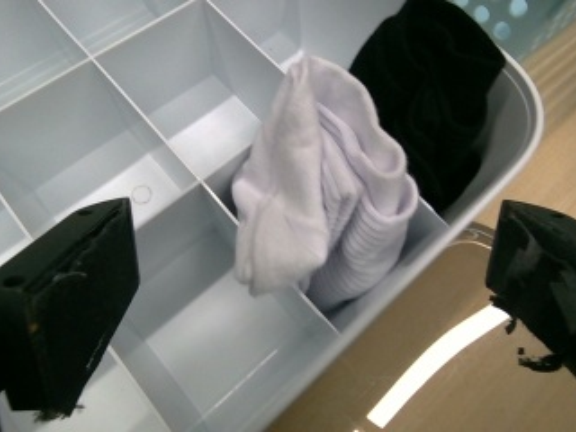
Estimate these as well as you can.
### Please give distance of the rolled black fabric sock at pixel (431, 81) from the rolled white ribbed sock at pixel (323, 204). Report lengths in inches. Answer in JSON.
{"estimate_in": 2.9}

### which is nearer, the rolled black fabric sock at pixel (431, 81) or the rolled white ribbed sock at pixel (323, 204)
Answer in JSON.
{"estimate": "rolled white ribbed sock"}

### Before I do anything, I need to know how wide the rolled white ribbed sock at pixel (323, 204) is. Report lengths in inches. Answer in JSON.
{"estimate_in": 2.6}

